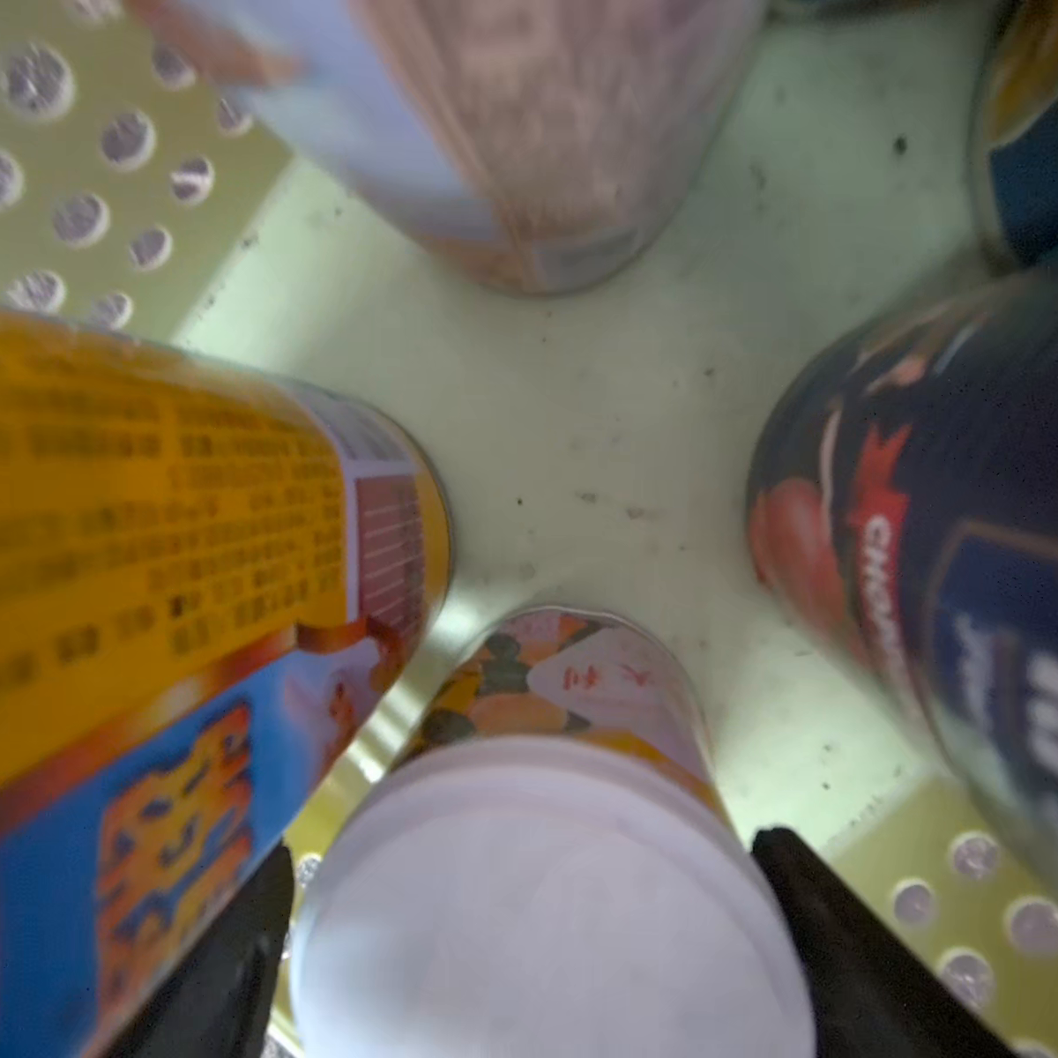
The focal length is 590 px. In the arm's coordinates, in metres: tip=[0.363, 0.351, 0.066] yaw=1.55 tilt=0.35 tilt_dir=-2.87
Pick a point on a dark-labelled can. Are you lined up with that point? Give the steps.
Dark-labelled can: pixel (1055, 490)
Spot straight below the gripper: (536, 723)
Gap right in the image ~ 0.047 m
Gap up in the image ~ 0.060 m
Image right, in the arm's axes = (cos(yaw), sin(yaw)) = (cos(1.55), sin(1.55)) = (0.021, 1.000)
Image up, in the arm's axes = (-sin(yaw), cos(yaw)) = (-1.000, 0.021)
Move = gap right * image right + gap up * image up = 0.047 * (0.021, 1.000) + 0.060 * (-1.000, 0.021) = (-0.059, 0.048) m
New position = tip + move = (0.363, 0.351) + (-0.059, 0.048) = (0.304, 0.399) m
Distance to move = sqrt((-0.059)**2 + 0.048**2) = 0.076 m
Lined up (within 0.02 m)? 0.076 >= 0.02, so no
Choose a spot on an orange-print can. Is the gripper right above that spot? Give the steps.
Orange-print can: pixel (567, 674)
Spot straight below the gripper: (536, 723)
Gap right in the image ~ 0.007 m
Gap up in the image ~ 0.031 m
Image right, in the arm's axes = (cos(yaw), sin(yaw)) = (cos(1.55), sin(1.55)) = (0.021, 1.000)
Image up, in the arm's axes = (-sin(yaw), cos(yaw)) = (-1.000, 0.021)
Move = gap right * image right + gap up * image up = 0.007 * (0.021, 1.000) + 0.031 * (-1.000, 0.021) = (-0.031, 0.008) m
New position = tip + move = (0.363, 0.351) + (-0.031, 0.008) = (0.332, 0.359) m
Distance to move = sqrt((-0.031)**2 + 0.008**2) = 0.032 m
Lined up (within 0.02 m)? 0.032 >= 0.02, so no
